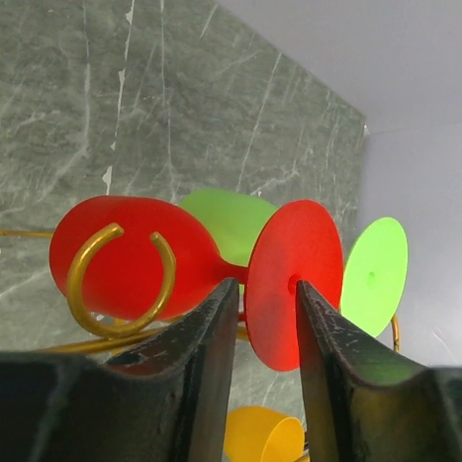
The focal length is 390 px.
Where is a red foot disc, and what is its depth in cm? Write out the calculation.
Pixel: (292, 246)
Edges: (285, 371), (303, 199)
Apparent size = sqrt((303 - 285)**2 + (371 - 199)**2) = 173 px
True size ~ 7.3 cm
Depth = focal length * true size / apparent size = 390 * 7.3 / 173 = 16.5 cm
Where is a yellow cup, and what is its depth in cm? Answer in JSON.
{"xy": [261, 434], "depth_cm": 43.9}
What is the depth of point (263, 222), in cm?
26.8
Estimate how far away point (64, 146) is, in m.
0.409
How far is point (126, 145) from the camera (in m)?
0.462
